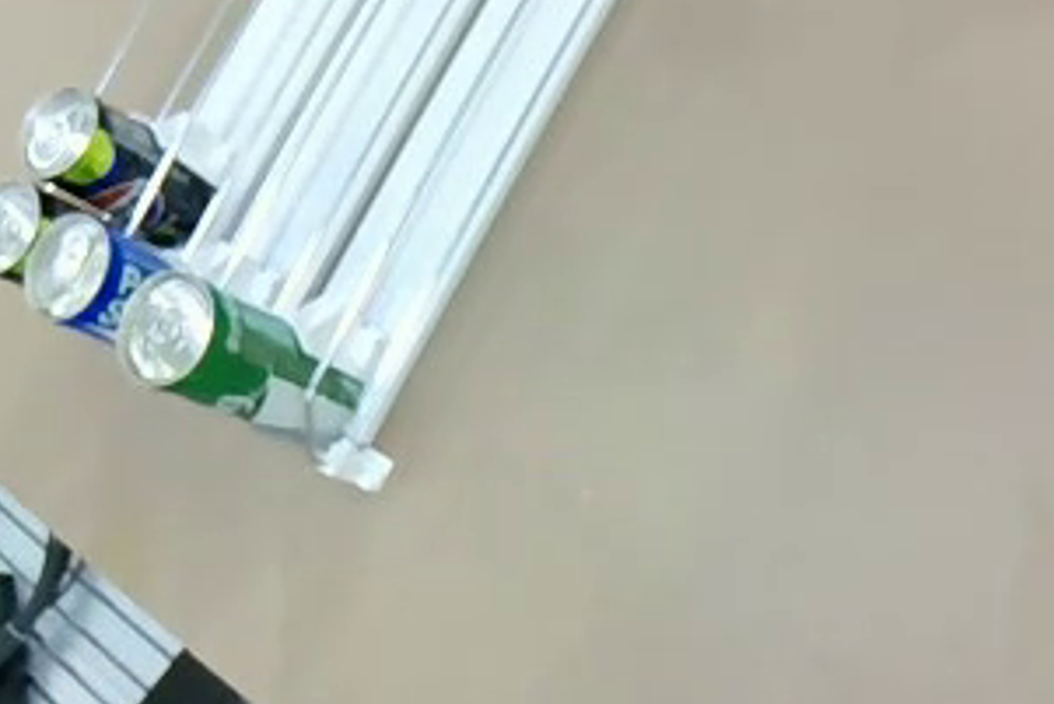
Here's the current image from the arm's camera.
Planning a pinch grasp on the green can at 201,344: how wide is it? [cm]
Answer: 5 centimetres.
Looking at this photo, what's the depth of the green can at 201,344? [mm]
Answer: 522 millimetres.
